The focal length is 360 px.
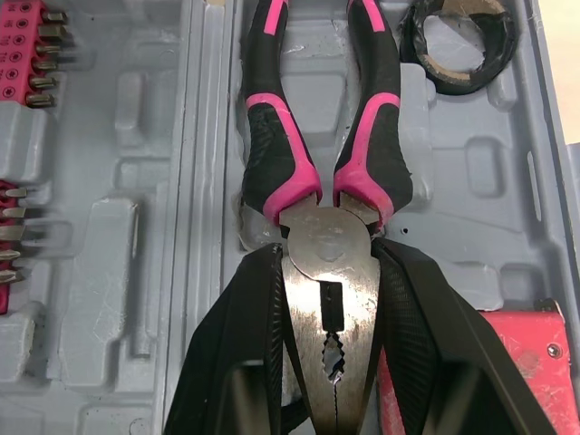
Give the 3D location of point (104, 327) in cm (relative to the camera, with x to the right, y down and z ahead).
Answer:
(-6.6, 3.8, 12.5)

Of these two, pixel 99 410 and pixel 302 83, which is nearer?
pixel 99 410

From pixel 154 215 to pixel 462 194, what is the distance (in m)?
0.12

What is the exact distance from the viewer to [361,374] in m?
0.07

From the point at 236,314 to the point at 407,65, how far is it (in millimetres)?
122

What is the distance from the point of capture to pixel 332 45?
5.93 inches

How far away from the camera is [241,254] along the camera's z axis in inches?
5.08

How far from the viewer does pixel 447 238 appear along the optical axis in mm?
129

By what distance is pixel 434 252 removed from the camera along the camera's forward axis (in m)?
0.13

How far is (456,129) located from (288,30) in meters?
0.08

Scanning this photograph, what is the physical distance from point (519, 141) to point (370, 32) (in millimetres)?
70

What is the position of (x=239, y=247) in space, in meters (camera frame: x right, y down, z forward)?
(-0.019, 0.010, 0.130)

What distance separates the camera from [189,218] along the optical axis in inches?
5.15

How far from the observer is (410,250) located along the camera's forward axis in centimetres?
8.1

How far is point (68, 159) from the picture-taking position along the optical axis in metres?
0.14

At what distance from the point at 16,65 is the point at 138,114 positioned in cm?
4.9

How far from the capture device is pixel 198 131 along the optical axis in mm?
139

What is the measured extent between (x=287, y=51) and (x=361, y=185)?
8.1 cm

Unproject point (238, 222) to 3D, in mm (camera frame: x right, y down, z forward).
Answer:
(-19, 1, 128)
